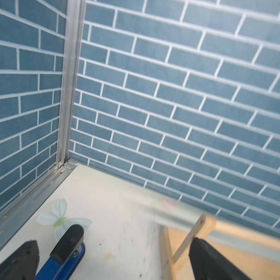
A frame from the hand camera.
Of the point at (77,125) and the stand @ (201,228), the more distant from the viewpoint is the point at (77,125).
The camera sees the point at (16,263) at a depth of 62 millimeters.
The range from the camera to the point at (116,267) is 279 millimeters.
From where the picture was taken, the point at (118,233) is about 342 millimeters away.
